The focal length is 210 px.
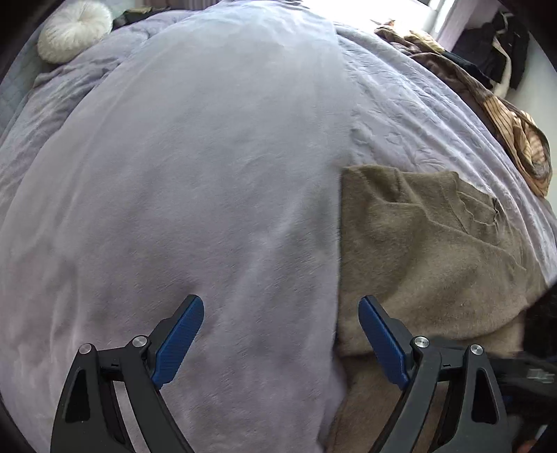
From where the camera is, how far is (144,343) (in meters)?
0.064

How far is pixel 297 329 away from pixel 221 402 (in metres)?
0.080

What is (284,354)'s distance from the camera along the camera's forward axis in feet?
0.451

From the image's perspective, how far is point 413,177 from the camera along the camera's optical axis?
0.666 feet

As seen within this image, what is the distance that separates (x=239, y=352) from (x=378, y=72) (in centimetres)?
48.7

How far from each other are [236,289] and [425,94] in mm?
483

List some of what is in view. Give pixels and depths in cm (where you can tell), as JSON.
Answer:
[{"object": "round white cushion", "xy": [72, 29]}, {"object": "lavender blanket", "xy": [208, 174], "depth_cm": 17.3}, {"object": "brown knit sweater", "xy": [434, 251], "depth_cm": 16.9}]

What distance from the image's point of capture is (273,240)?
0.163 metres

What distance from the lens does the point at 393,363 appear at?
64 millimetres

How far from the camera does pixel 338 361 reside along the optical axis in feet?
0.476

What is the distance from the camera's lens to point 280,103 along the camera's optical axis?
0.223 metres

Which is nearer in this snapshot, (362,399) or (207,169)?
(362,399)

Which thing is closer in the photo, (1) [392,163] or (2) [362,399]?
(2) [362,399]

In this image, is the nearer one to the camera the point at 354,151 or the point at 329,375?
the point at 329,375

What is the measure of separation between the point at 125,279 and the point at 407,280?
0.752 ft

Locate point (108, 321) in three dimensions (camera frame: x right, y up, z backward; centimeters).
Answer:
(-13.1, -6.5, -11.5)

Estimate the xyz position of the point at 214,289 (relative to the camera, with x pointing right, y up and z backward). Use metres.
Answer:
(-0.046, -0.037, -0.144)

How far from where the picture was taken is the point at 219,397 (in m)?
0.117
